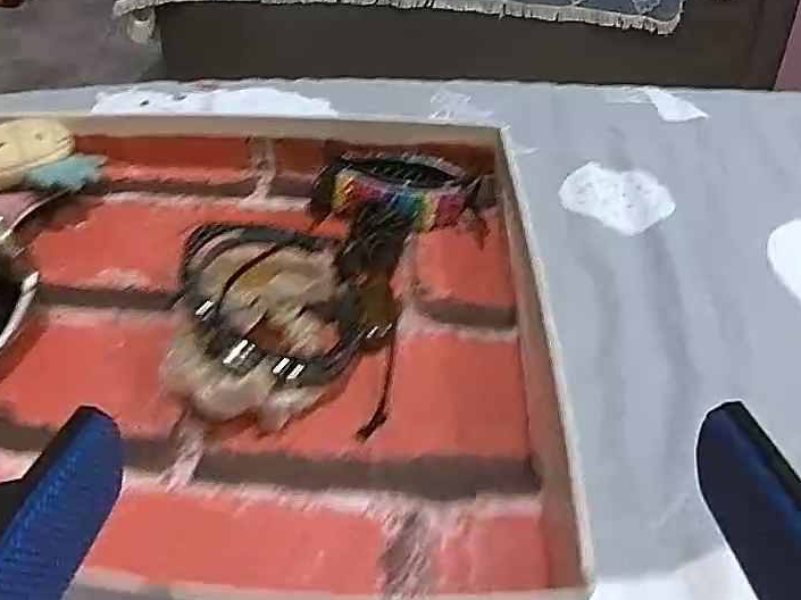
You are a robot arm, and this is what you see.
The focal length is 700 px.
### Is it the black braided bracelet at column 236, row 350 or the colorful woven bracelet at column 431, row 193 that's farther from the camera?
the colorful woven bracelet

